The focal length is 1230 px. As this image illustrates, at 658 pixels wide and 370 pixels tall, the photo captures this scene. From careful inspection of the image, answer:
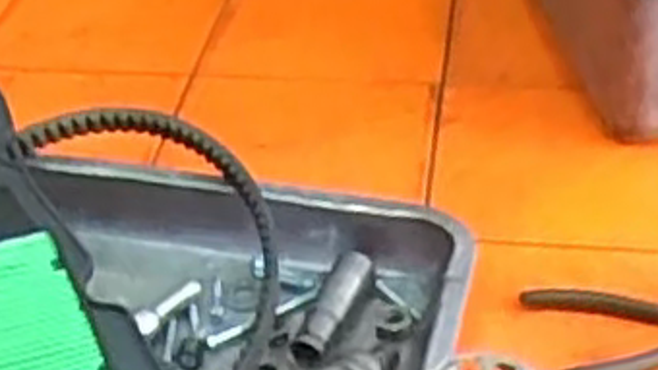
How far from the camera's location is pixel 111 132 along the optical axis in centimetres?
78.7

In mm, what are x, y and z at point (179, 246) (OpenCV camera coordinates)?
(-95, 39, 773)

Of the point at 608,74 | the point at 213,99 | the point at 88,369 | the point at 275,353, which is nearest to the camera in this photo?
the point at 88,369

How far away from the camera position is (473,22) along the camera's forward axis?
3.261ft

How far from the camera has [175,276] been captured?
76.4 cm

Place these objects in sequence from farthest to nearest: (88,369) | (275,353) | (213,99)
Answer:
(213,99)
(275,353)
(88,369)

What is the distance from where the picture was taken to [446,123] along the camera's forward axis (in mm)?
888

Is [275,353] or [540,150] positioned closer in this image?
[275,353]

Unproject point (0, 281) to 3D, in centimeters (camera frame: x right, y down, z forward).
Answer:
(-17.2, 5.1, 63.5)

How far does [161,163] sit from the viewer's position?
0.782 metres

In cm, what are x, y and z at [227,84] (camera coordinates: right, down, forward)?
(-7.9, -7.8, 95.7)

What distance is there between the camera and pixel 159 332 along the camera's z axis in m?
0.710

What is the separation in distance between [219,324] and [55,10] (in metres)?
0.521

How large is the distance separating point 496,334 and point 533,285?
0.134ft

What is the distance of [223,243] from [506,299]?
0.178 metres

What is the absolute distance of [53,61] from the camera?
113.1cm

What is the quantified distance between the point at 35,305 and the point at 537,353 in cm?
29.4

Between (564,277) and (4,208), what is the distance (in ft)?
1.117

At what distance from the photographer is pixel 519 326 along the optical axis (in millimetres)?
728

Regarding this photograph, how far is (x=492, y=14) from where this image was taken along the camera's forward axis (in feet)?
3.302

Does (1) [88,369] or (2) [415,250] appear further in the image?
(2) [415,250]

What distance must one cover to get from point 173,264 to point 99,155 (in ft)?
0.286

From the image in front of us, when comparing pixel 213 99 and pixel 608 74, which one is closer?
pixel 608 74
